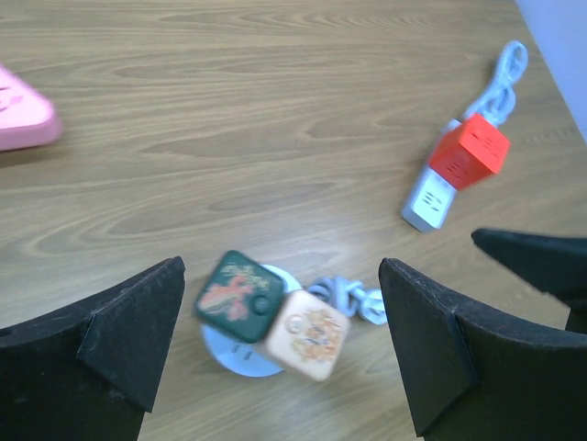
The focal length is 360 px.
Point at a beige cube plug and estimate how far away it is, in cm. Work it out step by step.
Location: (304, 339)
Edges: (290, 368), (326, 303)
Size in the image = √((326 - 290)² + (368 - 303)²) = 74 px
True size ≈ 5.6 cm
Depth = focal length × true size / size in the image = 360 × 5.6 / 74 = 27.2 cm
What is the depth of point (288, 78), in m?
0.452
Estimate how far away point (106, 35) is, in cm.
38.4
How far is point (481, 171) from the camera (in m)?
0.415
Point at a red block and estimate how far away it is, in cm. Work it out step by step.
Location: (470, 155)
Edges: (447, 180), (494, 127)
Size in the image = √((494 - 447)² + (180 - 127)²) = 71 px
True size ≈ 8.1 cm
Depth = focal length × true size / size in the image = 360 × 8.1 / 71 = 41.1 cm
